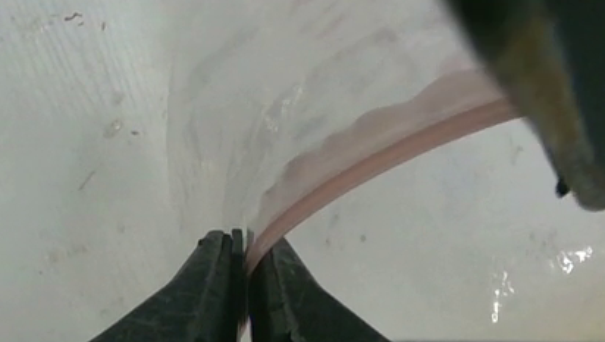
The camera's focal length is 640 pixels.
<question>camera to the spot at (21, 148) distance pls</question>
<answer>12.0 in</answer>
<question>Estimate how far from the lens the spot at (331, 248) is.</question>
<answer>14.3 in</answer>
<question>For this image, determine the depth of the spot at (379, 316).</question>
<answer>14.6 in</answer>
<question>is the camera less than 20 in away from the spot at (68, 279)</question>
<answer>yes</answer>
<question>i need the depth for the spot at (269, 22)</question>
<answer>14.5 in</answer>
